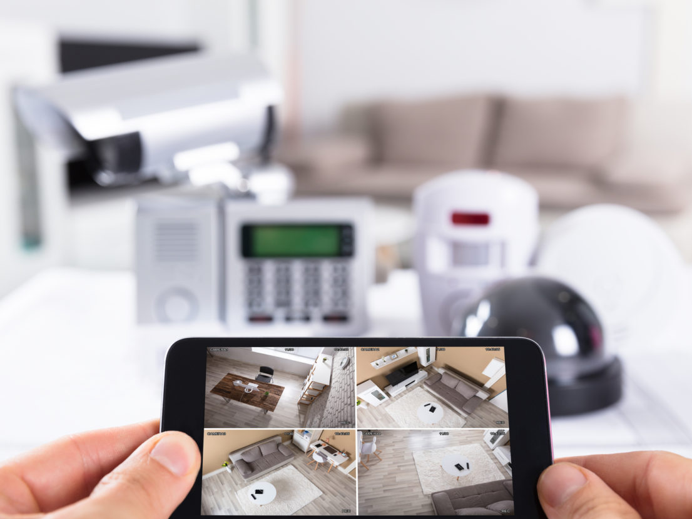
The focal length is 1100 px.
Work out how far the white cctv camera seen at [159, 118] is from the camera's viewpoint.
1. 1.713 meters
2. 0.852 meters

2. 0.852 meters

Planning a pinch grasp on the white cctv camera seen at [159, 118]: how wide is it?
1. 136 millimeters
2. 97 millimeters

2. 97 millimeters

